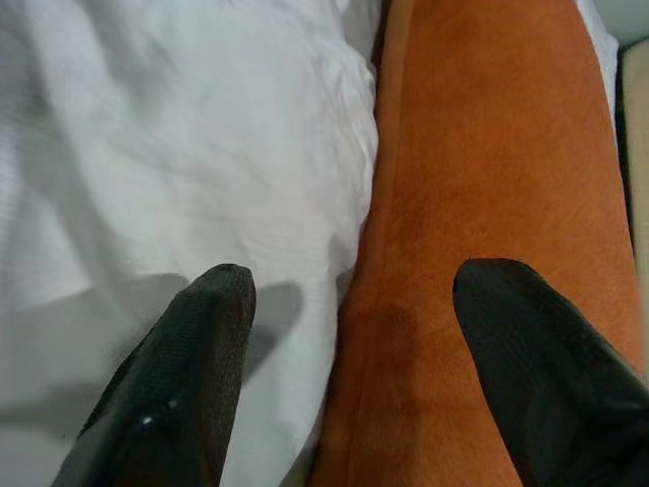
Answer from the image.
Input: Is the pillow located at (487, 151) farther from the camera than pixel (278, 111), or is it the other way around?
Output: pillow located at (487, 151)
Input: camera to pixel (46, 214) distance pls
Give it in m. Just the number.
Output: 0.114
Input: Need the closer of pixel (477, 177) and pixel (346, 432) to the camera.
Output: pixel (346, 432)
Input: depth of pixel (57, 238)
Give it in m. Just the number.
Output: 0.114
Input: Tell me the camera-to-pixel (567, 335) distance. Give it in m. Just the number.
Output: 0.066
